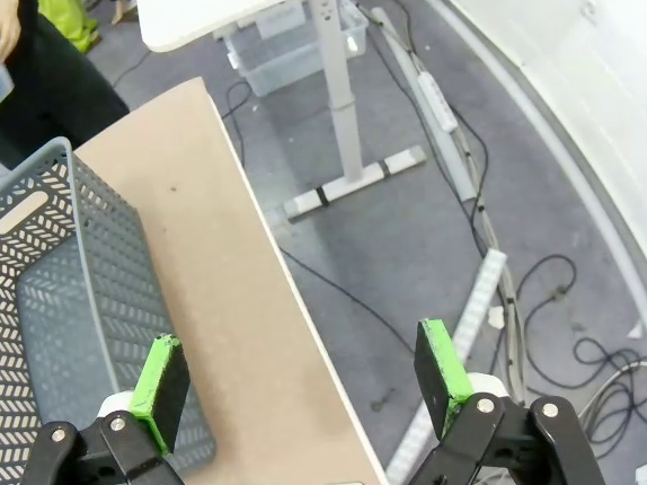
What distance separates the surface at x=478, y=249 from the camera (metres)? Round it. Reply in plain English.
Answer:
The distance from the camera to the surface at x=478, y=249 comes out to 1.2 m.
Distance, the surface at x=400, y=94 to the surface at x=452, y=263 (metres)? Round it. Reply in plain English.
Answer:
The segment joining the surface at x=400, y=94 and the surface at x=452, y=263 has a length of 0.7 m.
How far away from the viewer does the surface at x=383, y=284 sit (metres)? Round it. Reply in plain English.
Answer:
The range from the camera to the surface at x=383, y=284 is 1.3 m.
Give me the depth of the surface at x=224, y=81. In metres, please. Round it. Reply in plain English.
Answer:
The depth at the surface at x=224, y=81 is 1.6 m.
